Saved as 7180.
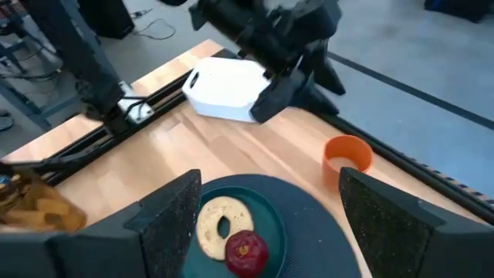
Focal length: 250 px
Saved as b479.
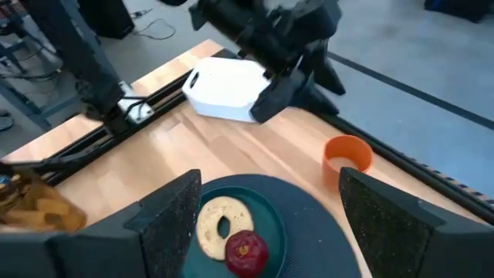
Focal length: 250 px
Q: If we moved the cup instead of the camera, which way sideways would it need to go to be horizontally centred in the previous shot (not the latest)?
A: left
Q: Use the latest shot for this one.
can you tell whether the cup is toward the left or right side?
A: right
